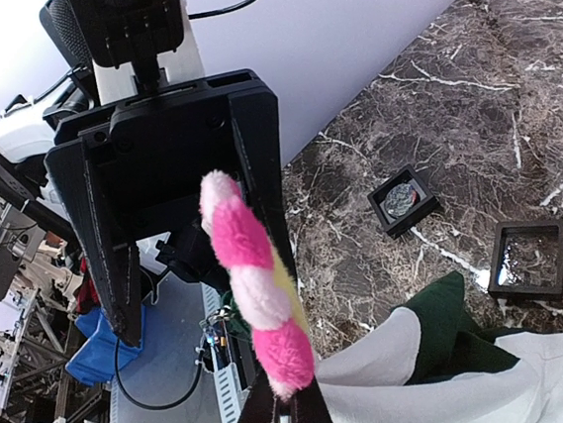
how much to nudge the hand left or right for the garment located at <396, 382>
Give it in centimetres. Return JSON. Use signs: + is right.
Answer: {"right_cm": 5.2}
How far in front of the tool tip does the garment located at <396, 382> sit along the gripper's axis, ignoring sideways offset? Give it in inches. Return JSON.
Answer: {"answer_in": 0.9}
